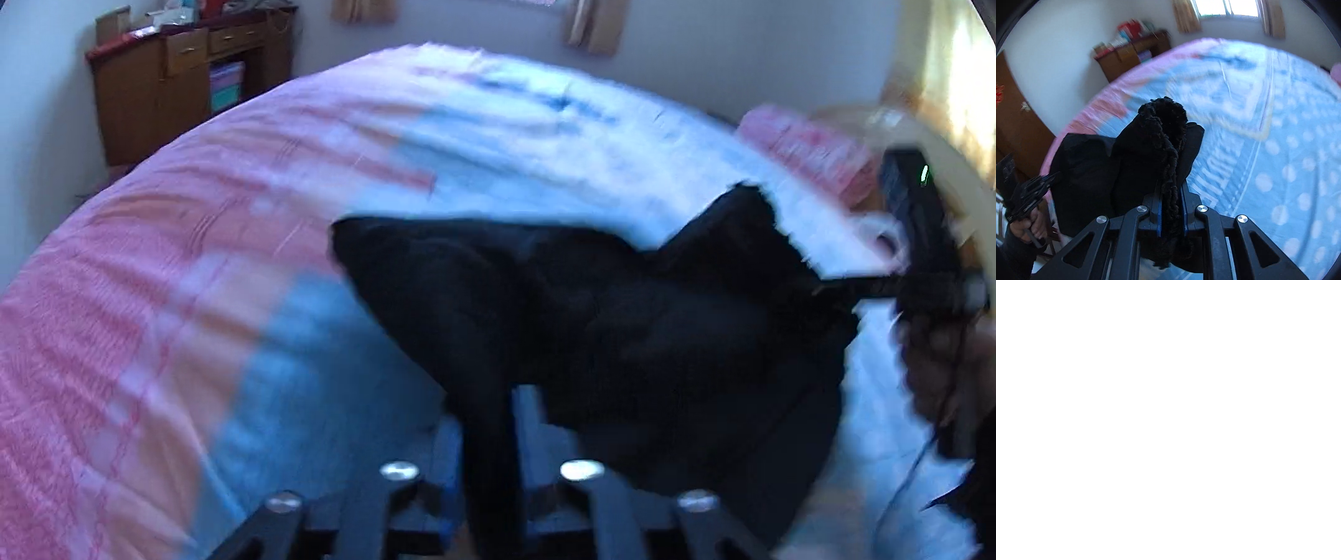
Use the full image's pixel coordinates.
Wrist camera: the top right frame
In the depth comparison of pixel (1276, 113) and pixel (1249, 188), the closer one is pixel (1249, 188).
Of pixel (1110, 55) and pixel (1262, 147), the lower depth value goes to pixel (1262, 147).
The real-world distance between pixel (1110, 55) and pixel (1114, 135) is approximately 167 centimetres.
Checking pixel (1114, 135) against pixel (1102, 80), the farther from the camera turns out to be pixel (1102, 80).
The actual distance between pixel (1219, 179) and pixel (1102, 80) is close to 224 centimetres.
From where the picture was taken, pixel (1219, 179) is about 18 centimetres away.
